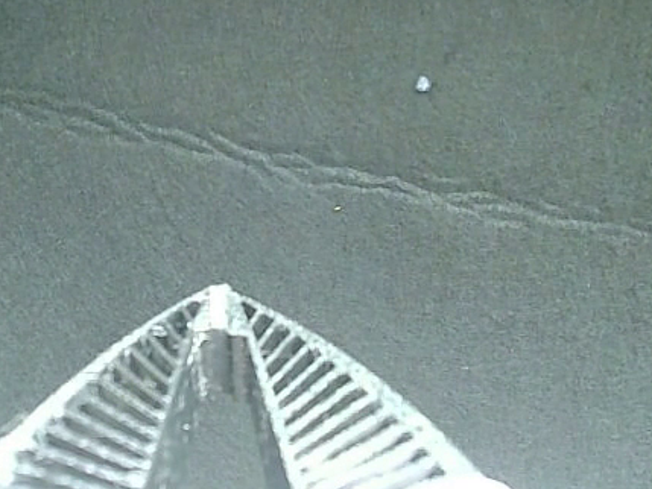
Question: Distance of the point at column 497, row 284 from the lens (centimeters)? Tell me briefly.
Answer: Around 33.6cm.

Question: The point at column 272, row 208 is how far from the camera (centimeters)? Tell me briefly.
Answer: Depth: 36.9cm.

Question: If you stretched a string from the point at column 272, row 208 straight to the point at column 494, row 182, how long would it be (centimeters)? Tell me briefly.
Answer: Estimated: 11.5cm.

